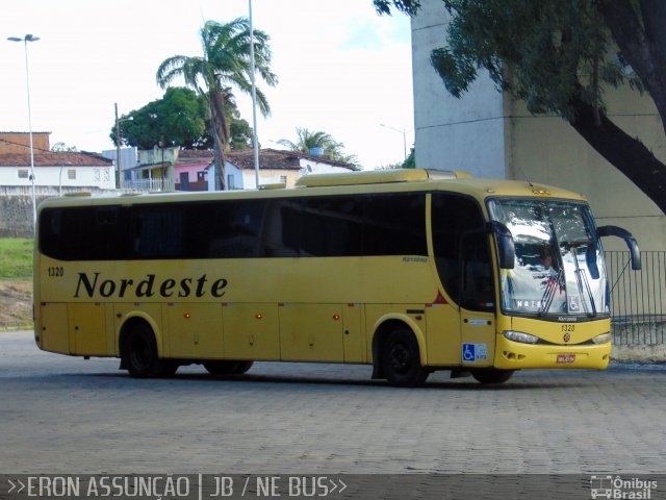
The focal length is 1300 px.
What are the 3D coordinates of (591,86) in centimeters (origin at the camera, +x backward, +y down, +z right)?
(-2373, -298, 474)

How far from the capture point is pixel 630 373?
2419 centimetres

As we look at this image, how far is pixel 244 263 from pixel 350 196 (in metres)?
2.47

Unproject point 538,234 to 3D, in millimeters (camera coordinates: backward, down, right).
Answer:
(-20062, -234, 3182)

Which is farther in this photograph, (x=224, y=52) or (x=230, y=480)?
(x=224, y=52)

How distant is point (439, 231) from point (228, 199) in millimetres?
4631

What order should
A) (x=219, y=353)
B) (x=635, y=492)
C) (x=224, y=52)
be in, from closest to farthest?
(x=635, y=492) → (x=219, y=353) → (x=224, y=52)

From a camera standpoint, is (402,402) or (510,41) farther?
(510,41)

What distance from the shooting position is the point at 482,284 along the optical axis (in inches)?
773

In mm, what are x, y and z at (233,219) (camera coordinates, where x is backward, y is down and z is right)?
(-22891, -542, -1755)

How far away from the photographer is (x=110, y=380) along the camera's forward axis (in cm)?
2364

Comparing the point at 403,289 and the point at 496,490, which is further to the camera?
the point at 403,289

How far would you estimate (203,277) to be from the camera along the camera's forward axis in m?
23.2

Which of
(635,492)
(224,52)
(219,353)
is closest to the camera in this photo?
(635,492)

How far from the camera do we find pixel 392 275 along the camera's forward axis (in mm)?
20703

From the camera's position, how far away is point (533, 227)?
66.0ft

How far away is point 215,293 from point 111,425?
8144 millimetres

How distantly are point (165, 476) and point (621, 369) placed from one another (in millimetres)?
16259

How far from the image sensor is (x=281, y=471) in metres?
10.9

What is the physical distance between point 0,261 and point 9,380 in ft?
123

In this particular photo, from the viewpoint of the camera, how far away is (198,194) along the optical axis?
23469 mm

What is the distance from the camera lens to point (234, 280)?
22.8 metres

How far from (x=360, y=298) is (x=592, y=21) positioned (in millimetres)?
6228
